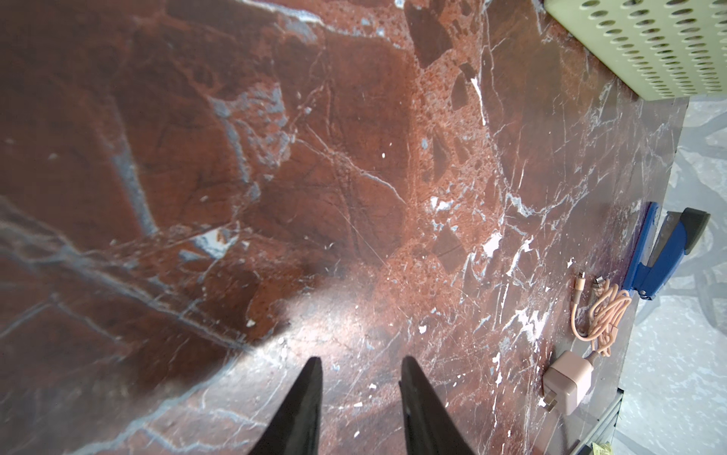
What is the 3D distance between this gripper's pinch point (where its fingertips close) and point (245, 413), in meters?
0.052

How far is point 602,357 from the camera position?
0.421 meters

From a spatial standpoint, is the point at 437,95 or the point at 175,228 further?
the point at 437,95

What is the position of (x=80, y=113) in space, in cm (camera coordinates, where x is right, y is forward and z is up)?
(-7.4, 6.7, 2.8)

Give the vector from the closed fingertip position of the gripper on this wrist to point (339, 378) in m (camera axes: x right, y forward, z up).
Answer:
(-0.011, 0.034, -0.021)

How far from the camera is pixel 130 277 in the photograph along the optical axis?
7.8cm

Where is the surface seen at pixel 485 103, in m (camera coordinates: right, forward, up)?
(0.075, 0.154, 0.070)

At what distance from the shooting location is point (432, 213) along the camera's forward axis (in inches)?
5.71

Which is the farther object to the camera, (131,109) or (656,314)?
(656,314)

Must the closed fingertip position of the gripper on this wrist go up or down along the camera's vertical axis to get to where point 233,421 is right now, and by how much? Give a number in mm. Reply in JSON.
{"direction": "down", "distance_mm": 22}

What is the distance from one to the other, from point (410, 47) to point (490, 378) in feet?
0.783

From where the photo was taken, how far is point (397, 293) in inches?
5.51

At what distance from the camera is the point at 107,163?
2.80 inches

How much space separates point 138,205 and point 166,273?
0.83 inches

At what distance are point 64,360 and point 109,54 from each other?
8.1 centimetres

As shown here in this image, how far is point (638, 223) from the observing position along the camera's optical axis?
40.3cm

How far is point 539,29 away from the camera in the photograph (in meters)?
0.172

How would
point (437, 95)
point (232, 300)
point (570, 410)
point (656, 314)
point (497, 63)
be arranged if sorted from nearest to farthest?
point (232, 300)
point (437, 95)
point (497, 63)
point (570, 410)
point (656, 314)

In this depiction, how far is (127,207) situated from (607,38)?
1.012 feet

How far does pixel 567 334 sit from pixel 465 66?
32.6cm

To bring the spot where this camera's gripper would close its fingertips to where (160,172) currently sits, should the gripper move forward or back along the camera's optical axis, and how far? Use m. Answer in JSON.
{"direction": "back", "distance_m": 0.017}

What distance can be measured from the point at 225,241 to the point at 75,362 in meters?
0.050

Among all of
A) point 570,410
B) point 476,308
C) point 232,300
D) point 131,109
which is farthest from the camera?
point 570,410

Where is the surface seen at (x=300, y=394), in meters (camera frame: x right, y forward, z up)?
(-0.018, 0.074, -0.046)

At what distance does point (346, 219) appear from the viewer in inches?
4.54

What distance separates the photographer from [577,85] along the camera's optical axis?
0.214m

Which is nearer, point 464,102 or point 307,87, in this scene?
point 307,87
